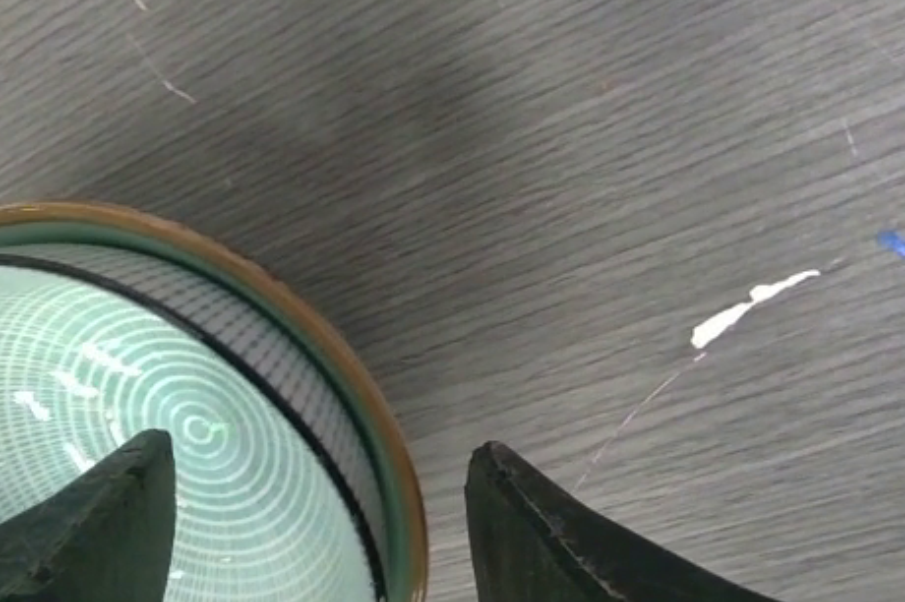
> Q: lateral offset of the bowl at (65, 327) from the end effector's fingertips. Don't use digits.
five centimetres to the left
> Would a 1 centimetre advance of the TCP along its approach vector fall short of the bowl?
yes
